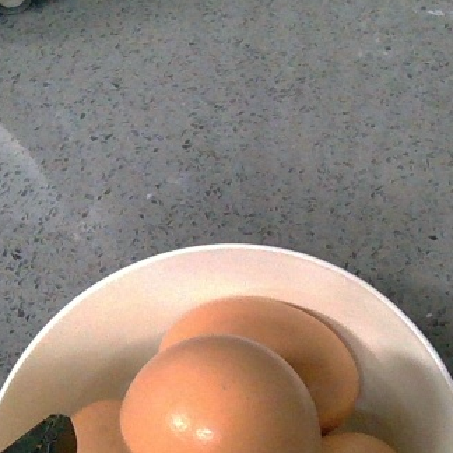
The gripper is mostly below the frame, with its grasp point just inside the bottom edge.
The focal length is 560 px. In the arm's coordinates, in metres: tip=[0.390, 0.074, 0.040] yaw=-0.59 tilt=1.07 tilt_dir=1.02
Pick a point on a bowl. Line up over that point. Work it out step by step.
Bowl: pixel (85, 357)
Going straight down, the gripper lands at: (287, 434)
Offset right in the image: about -0.054 m
Offset up in the image: about 0.036 m
Image right, in the arm's axes = (cos(yaw), sin(yaw)) = (cos(-0.59), sin(-0.59)) = (0.831, -0.556)
Image up, in the arm's axes = (-sin(yaw), cos(yaw)) = (0.556, 0.831)
Move = offset right * image right + offset up * image up = -0.054 * (0.831, -0.556) + 0.036 * (0.556, 0.831) = (-0.025, 0.060) m
New position = tip + move = (0.390, 0.074) + (-0.025, 0.060) = (0.365, 0.134) m
Distance to move = sqrt((-0.025)^2 + 0.060^2) = 0.065 m
Lined up before moving (within 0.02 m)? 0.065 >= 0.02, so no
